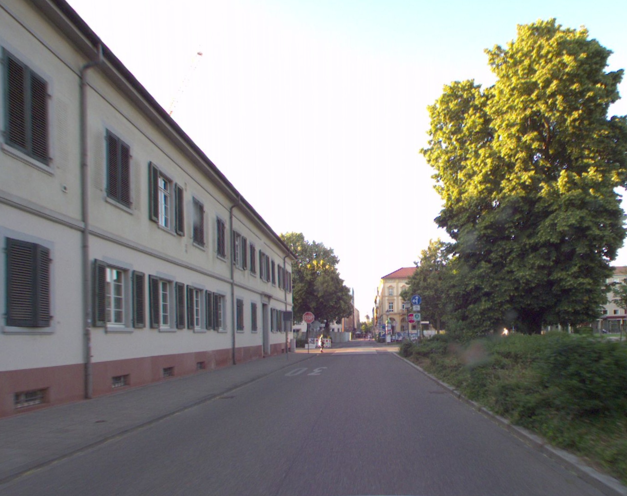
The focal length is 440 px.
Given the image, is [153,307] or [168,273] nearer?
[153,307]

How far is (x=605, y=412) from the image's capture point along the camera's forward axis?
4.87m

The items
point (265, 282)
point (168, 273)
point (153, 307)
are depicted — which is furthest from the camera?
point (265, 282)

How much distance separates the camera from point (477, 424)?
6810 mm

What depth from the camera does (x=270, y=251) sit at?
31.9 metres

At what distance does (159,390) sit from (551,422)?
10.6 metres

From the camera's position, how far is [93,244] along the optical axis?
11.7 metres

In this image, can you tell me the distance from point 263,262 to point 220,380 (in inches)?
607

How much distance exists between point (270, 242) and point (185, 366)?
16.5m

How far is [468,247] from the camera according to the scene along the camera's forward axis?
1003 inches

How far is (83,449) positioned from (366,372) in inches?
486

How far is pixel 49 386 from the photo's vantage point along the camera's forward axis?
373 inches

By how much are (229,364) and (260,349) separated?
242 inches

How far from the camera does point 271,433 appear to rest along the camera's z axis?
6.75 metres

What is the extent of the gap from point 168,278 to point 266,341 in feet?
49.0

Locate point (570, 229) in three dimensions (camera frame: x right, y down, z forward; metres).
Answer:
(13.31, -1.03, 21.78)

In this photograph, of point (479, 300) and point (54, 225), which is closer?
point (54, 225)

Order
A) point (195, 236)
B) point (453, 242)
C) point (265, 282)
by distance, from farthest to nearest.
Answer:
point (265, 282), point (453, 242), point (195, 236)

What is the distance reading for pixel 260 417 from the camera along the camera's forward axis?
8.30 metres

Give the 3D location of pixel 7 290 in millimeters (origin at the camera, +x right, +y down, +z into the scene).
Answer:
(-5626, 848, 8860)

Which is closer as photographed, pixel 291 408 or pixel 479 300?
pixel 291 408

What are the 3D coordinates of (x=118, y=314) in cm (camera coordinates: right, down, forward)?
(-544, 190, 1299)

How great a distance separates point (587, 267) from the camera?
23.4 metres
